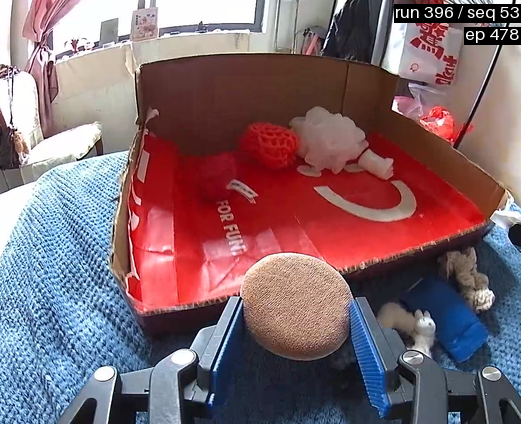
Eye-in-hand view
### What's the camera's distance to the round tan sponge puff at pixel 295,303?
4.4 inches

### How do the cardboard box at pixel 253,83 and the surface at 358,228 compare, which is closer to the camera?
the surface at 358,228

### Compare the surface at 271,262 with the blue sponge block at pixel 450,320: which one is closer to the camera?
the surface at 271,262

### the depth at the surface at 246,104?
13.4 inches

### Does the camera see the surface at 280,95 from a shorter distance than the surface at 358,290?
no

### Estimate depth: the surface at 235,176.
10.9 inches

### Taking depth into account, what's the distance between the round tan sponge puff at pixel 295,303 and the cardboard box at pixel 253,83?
11.7 inches

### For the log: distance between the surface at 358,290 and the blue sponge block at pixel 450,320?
3.0 inches

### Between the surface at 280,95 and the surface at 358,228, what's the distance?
8.2 inches

